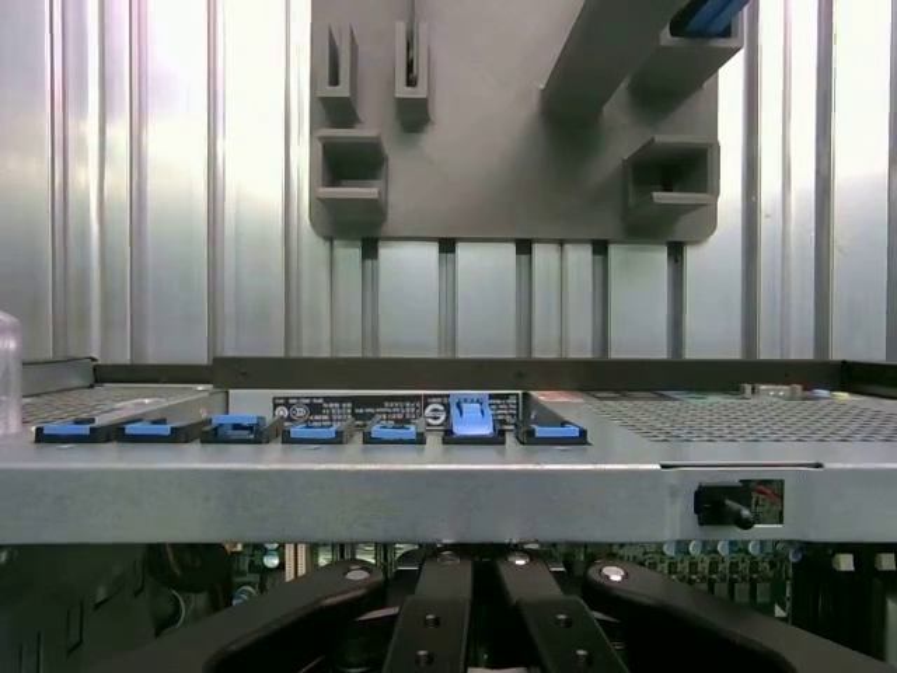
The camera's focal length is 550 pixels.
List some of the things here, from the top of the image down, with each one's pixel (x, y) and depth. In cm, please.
- gray plastic tool holder: [491, 119]; 27.9 cm
- black and blue clip: [471, 418]; 15.1 cm
- black and blue clip: [234, 428]; 14.0 cm
- black and blue clip: [77, 429]; 13.5 cm
- black and blue clip: [159, 431]; 13.6 cm
- black and blue clip: [561, 433]; 13.8 cm
- metal server chassis: [625, 485]; 11.7 cm
- green circuit board: [757, 575]; 26.9 cm

